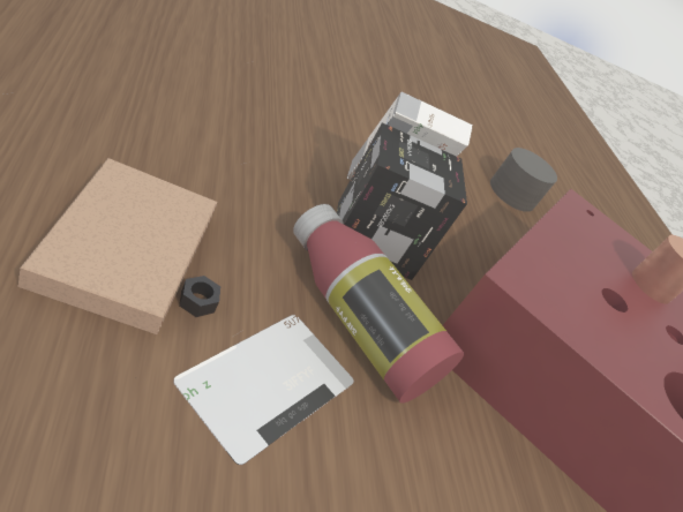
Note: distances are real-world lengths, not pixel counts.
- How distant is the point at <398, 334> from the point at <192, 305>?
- 11 centimeters
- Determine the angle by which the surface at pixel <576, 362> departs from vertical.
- 0 degrees
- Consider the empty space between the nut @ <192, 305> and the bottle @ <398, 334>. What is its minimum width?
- 6 centimeters
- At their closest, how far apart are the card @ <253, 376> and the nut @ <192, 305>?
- 2 centimeters
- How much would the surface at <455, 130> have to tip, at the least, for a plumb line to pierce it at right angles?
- 25 degrees
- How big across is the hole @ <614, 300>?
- 2 centimeters
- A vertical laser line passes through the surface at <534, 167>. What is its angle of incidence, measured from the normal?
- 0 degrees
